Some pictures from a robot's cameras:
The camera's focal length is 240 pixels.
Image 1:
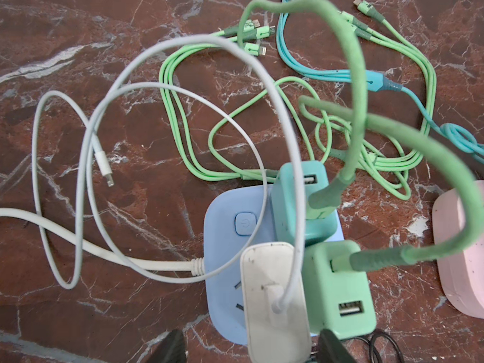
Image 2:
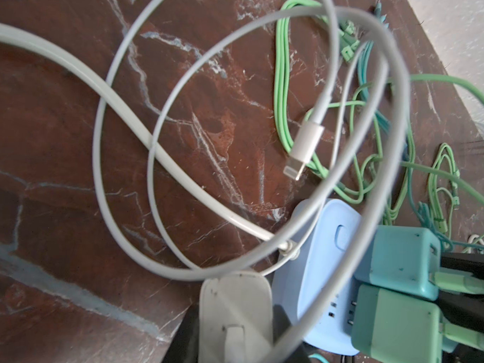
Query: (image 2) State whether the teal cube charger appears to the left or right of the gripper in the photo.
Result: right
